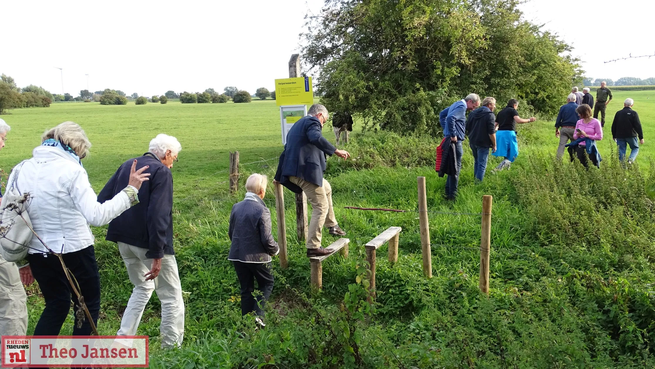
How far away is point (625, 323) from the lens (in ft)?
13.3

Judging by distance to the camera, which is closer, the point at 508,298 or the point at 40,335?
the point at 40,335

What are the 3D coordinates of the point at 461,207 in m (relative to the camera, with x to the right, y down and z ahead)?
(2.22, 0.38, 7.68)

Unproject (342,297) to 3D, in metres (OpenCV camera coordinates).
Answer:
(0.19, 1.37, 5.65)

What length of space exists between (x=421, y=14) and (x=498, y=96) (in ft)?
12.5

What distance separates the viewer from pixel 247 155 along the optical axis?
67.7ft

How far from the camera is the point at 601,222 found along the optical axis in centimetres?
593

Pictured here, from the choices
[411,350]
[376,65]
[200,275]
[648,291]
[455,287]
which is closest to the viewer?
[411,350]

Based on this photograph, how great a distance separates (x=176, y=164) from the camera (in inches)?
744

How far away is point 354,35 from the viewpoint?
51.3ft

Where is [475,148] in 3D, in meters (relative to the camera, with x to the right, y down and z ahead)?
(2.88, -0.70, 9.05)

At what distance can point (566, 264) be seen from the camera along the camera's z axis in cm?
539

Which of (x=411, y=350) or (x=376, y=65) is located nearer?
(x=411, y=350)

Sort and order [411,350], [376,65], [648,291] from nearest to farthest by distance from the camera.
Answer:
[411,350] < [648,291] < [376,65]

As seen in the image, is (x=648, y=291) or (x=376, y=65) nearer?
(x=648, y=291)

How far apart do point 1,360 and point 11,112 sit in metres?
70.7

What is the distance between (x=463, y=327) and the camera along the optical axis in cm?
403

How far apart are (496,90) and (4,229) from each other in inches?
576

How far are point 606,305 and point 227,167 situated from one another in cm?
1480

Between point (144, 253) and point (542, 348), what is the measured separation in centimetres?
330

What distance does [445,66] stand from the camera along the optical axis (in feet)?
47.5

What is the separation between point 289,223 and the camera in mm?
7363

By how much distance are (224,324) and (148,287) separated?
4.13 feet
